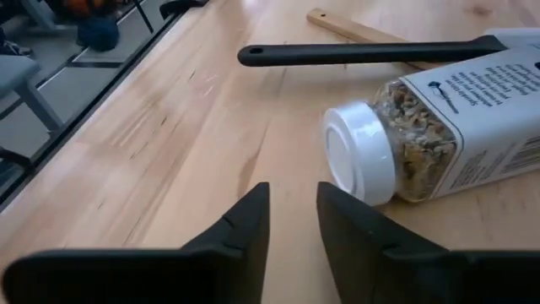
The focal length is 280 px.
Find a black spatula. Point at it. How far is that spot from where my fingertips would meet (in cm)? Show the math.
Where the fingertips would meet: pixel (296, 199), depth ≈ 10.9 cm
Black spatula: pixel (363, 53), depth ≈ 17.4 cm
Forward = object depth - fingertip depth = 17.4 - 10.9 = 6.5 cm
Right of the fingertips ≈ 4.9 cm
Down from the fingertips ≈ -8.1 cm
Distance = √(forward² + right² + down²) = √(6.5² + 4.9² + (-8.1)²) = 11.5 cm
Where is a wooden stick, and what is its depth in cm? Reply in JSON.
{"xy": [354, 30], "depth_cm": 21.7}
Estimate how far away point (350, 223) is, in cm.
7.4
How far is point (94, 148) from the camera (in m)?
0.180
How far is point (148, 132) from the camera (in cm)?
18.2
